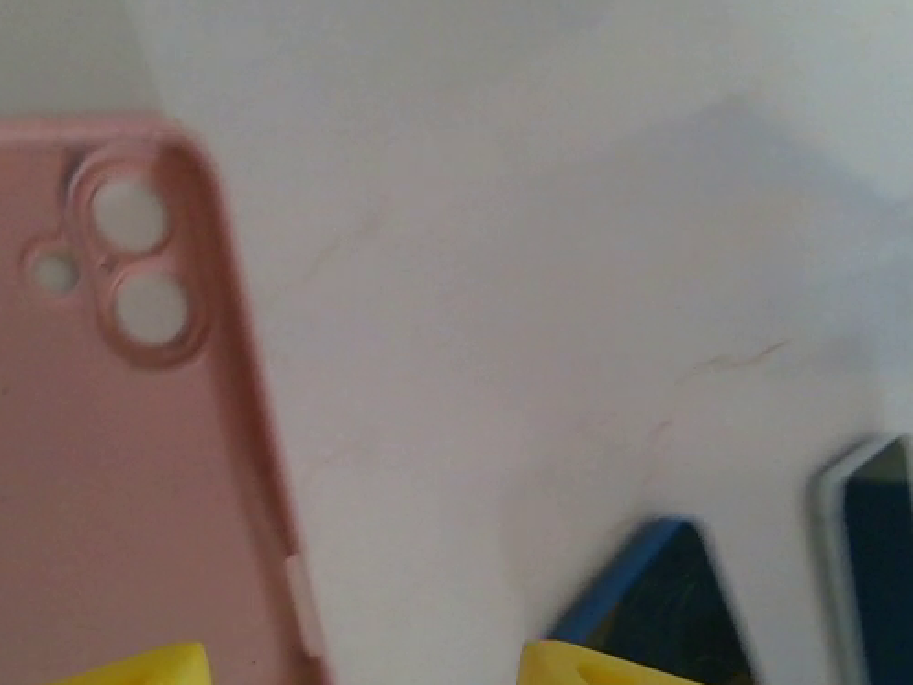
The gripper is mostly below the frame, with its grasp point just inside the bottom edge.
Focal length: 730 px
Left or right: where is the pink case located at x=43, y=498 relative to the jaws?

Left, I think.

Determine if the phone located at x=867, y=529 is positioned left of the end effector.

no

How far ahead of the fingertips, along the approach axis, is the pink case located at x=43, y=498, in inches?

Around 1.4 inches forward.

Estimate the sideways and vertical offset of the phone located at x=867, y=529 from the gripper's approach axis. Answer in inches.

You'd move 7.7 inches right and 3.5 inches down.

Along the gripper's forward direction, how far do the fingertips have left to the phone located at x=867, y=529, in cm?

Around 16.0 centimeters to go.

